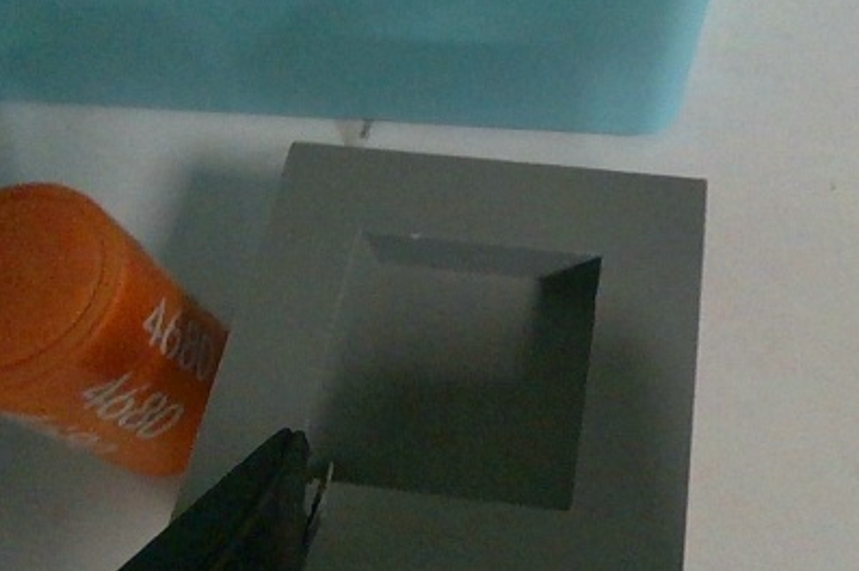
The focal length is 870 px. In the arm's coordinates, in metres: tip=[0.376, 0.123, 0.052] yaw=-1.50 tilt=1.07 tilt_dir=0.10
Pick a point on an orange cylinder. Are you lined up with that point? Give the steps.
Orange cylinder: pixel (44, 323)
Spot straight below the gripper: (613, 531)
Error right in the image ≈ -0.110 m
Error up in the image ≈ 0.040 m
Image right, in the arm's axes = (cos(yaw), sin(yaw)) = (cos(-1.50), sin(-1.50)) = (0.071, -0.997)
Image up, in the arm's axes = (-sin(yaw), cos(yaw)) = (0.997, 0.071)
Move = error right * image right + error up * image up = -0.110 * (0.071, -0.997) + 0.040 * (0.997, 0.071) = (0.032, 0.113) m
Goal = tip + move = (0.376, 0.123) + (0.032, 0.113) = (0.408, 0.236) m
Distance to move = sqrt(0.032^2 + 0.113^2) = 0.117 m
Lined up (within 0.02 m)? 0.117 >= 0.02, so no
